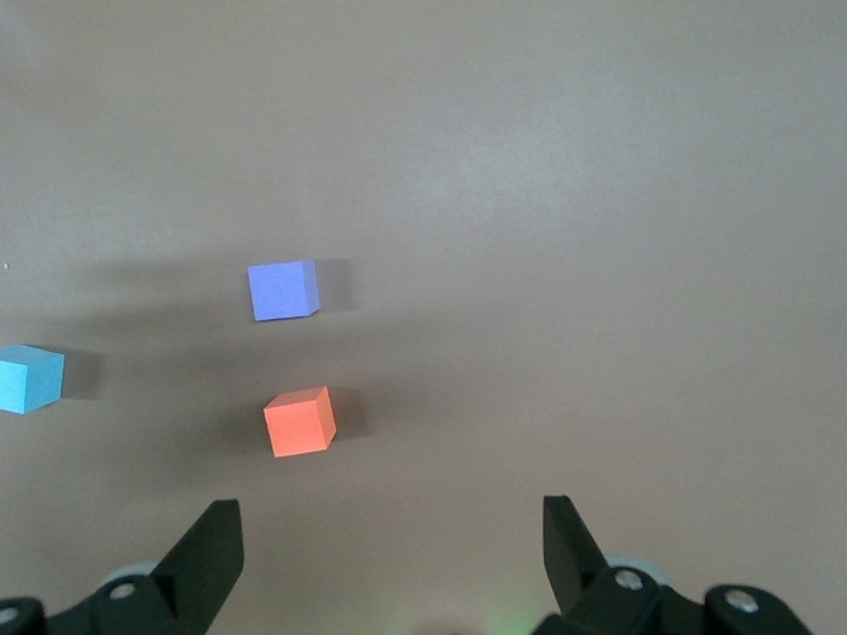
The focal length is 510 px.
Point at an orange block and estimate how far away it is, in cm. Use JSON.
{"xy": [301, 421], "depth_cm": 58.8}
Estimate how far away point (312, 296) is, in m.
0.594
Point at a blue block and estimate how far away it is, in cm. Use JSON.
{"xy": [29, 379], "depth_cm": 59.2}
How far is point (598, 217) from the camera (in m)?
0.601
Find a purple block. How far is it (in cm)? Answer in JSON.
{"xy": [281, 290], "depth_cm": 56.3}
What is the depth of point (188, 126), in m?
0.596
